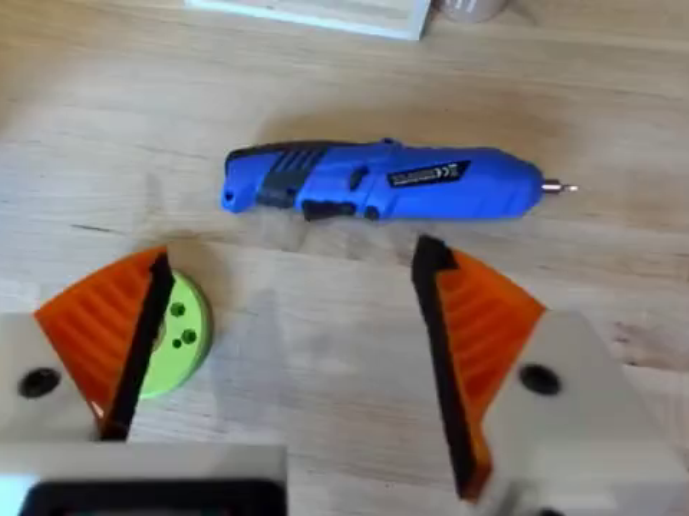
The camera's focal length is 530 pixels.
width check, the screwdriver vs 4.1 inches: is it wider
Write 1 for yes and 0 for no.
0
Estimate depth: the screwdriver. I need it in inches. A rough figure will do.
13 inches.
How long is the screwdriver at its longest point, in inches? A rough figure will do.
8 inches.
